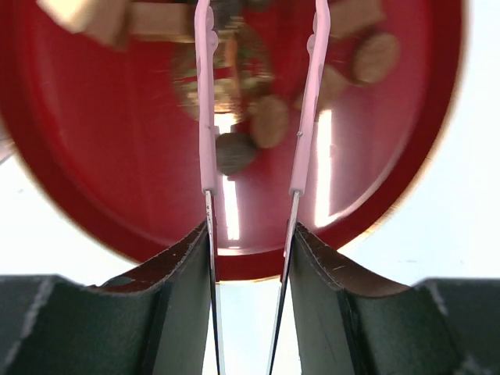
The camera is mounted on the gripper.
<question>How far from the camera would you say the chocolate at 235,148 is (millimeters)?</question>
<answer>The chocolate at 235,148 is at a depth of 207 mm.</answer>
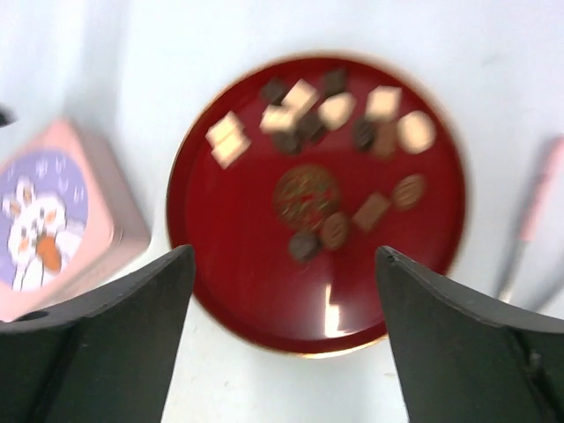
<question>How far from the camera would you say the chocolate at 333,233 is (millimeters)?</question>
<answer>The chocolate at 333,233 is at a depth of 325 mm.</answer>
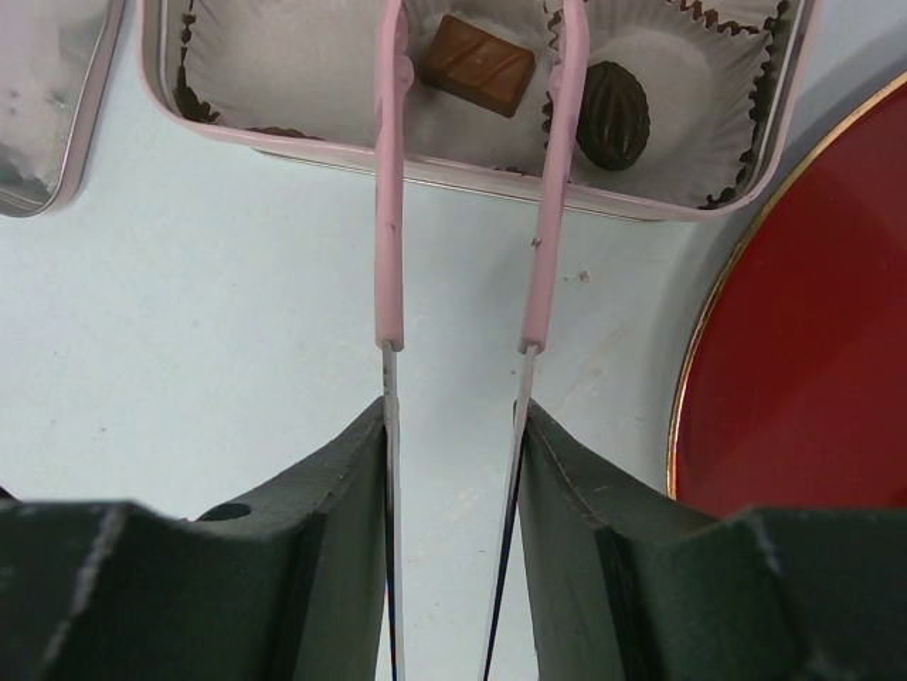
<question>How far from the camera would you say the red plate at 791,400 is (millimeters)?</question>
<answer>The red plate at 791,400 is at a depth of 214 mm.</answer>
